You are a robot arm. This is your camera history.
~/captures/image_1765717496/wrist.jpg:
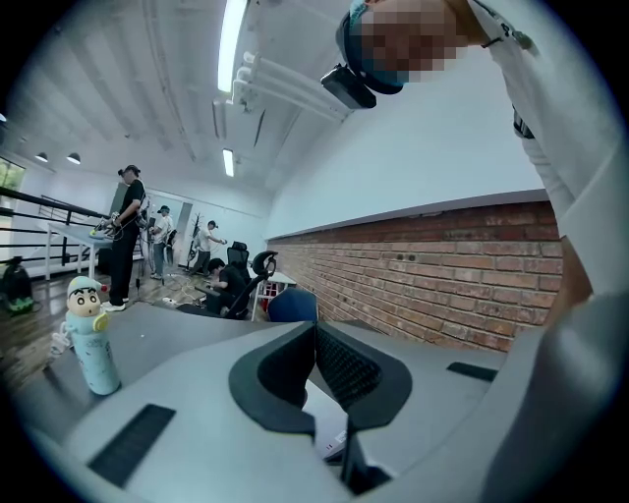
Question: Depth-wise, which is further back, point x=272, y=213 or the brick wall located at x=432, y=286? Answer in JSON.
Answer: {"value": "point x=272, y=213"}

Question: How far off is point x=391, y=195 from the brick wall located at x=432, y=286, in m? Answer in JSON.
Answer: {"value_m": 0.53}

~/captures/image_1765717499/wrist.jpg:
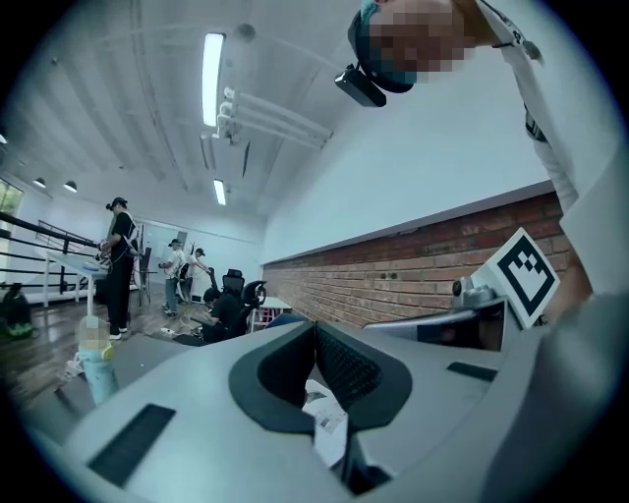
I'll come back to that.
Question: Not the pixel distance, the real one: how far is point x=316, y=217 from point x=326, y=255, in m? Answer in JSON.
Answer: {"value_m": 0.40}

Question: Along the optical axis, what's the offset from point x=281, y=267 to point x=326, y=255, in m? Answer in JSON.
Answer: {"value_m": -1.35}

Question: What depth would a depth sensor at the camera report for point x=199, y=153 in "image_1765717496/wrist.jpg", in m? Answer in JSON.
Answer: {"value_m": 3.48}

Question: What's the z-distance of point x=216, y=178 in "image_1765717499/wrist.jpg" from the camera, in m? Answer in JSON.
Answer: {"value_m": 2.64}

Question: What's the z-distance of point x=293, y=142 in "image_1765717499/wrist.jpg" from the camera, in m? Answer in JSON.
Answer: {"value_m": 2.17}

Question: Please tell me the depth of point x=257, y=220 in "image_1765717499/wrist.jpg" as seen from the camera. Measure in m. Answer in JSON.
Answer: {"value_m": 5.17}

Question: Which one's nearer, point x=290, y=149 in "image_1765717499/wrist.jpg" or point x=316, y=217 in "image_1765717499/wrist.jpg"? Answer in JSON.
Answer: {"value": "point x=316, y=217 in \"image_1765717499/wrist.jpg\""}

